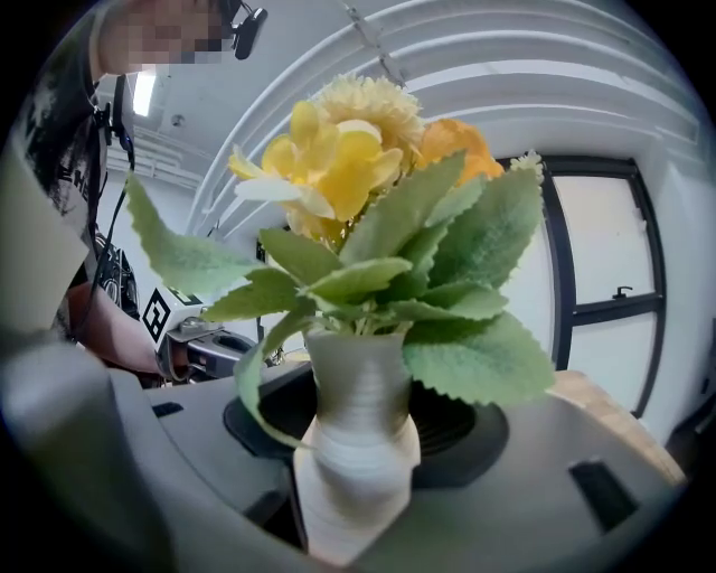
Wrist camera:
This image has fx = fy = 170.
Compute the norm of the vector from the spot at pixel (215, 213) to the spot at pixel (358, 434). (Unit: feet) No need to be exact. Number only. 7
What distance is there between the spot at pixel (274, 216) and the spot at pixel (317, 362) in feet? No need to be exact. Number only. 5
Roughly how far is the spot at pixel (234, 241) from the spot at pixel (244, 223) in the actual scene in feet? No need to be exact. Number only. 1
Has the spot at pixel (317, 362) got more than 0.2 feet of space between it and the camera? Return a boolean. true
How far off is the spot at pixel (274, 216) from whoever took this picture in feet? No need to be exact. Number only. 5
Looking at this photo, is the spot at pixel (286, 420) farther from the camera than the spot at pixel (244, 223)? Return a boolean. false
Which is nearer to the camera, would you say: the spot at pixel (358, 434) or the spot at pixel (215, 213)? spot at pixel (358, 434)
